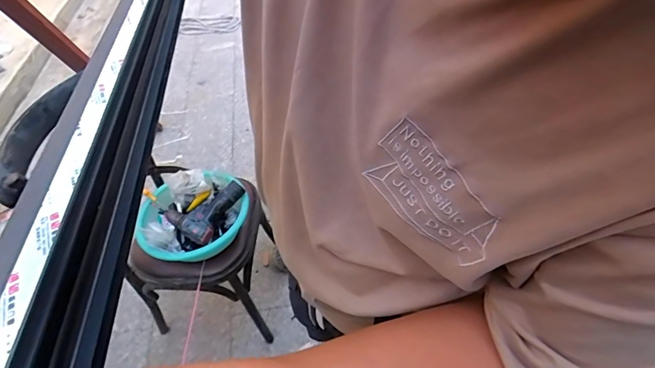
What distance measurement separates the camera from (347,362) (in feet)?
0.939

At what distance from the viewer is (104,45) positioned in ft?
1.825

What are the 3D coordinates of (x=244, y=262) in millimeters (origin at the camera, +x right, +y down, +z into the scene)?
(-239, 226, 1147)

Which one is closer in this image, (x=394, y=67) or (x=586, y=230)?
(x=586, y=230)

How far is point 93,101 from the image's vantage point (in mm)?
463

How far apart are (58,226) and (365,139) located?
27.2 centimetres

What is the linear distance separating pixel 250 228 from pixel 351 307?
2.762 feet

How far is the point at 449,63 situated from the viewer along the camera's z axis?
0.646 feet

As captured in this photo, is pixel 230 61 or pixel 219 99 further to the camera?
pixel 230 61

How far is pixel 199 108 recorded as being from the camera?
2.296 metres

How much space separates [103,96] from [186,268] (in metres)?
0.726

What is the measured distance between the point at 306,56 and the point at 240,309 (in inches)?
52.99

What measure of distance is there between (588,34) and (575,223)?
0.269 ft

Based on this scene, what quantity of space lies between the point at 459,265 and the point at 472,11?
0.479 feet

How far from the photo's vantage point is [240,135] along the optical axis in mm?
2146

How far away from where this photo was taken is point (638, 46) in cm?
15.0

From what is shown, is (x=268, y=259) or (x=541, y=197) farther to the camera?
(x=268, y=259)

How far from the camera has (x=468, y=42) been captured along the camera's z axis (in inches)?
7.40

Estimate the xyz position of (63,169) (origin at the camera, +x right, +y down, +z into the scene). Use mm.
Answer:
(-254, -14, 384)

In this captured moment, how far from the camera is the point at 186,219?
1.081m

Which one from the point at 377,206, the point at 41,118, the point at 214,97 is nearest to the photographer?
the point at 377,206

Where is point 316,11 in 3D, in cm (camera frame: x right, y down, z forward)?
(-0.7, -10.6, 24.6)

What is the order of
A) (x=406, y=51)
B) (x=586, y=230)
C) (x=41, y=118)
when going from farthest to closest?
(x=41, y=118) → (x=406, y=51) → (x=586, y=230)
